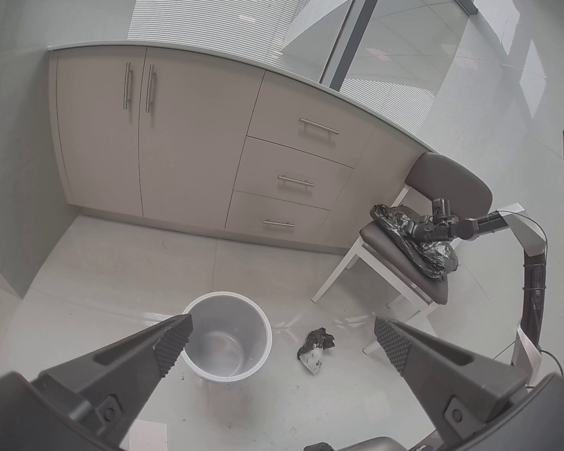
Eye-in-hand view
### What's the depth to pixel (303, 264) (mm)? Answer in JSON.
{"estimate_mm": 1048}

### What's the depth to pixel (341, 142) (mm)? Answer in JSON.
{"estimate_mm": 678}

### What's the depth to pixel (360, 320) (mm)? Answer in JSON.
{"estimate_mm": 879}

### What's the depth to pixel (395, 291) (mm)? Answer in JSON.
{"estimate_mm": 1126}

